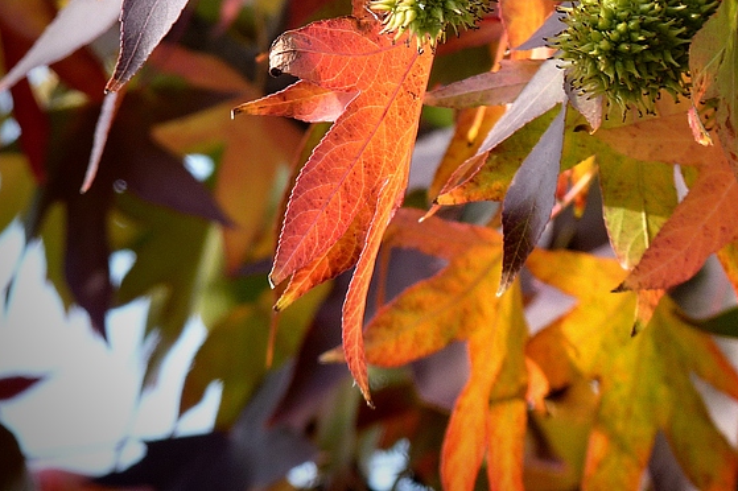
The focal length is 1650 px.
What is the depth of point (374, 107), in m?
0.38
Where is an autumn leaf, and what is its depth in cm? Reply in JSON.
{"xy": [349, 161], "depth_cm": 37.6}
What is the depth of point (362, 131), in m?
0.38
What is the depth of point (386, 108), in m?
0.38
